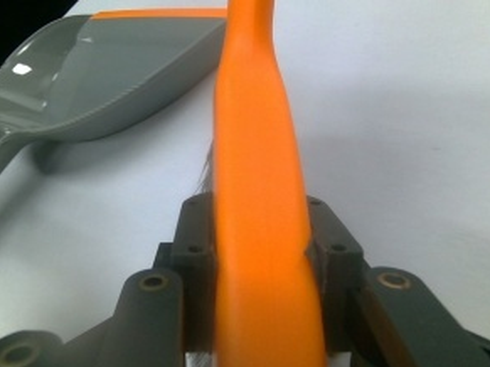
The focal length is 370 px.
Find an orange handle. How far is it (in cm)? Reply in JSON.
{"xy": [270, 354], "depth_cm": 6.8}
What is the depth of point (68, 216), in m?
0.204
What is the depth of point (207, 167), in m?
0.181
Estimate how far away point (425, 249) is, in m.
0.122
